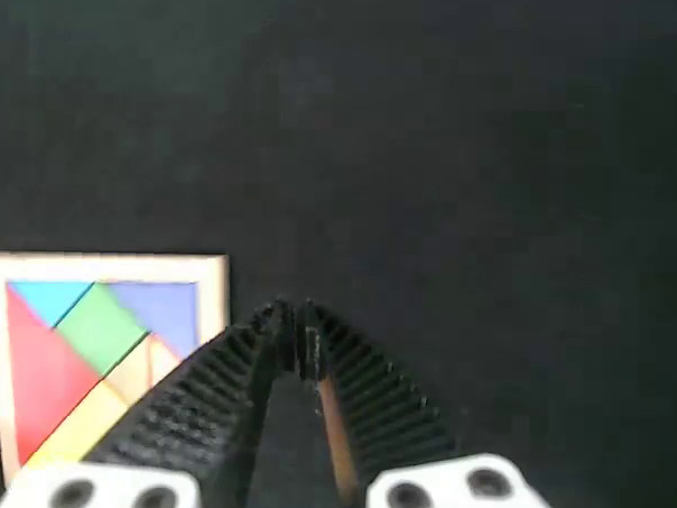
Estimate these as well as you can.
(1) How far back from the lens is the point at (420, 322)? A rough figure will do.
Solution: roughly 0.26 metres
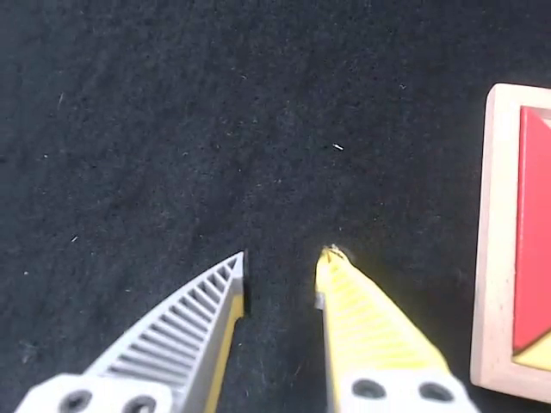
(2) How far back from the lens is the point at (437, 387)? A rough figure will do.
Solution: roughly 0.07 metres
